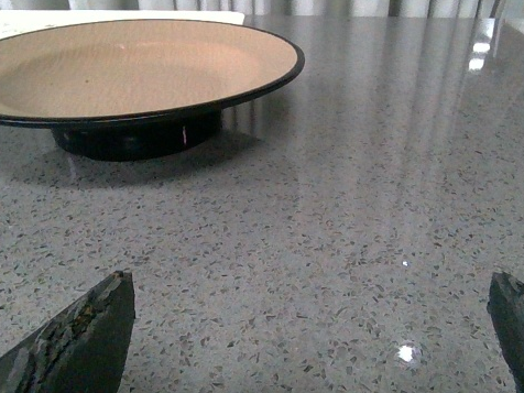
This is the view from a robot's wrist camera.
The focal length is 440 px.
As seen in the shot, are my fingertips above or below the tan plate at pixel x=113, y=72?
Below.
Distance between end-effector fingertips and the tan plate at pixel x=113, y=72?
Roughly 11.1 in.
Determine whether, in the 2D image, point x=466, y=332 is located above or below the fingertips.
Below.
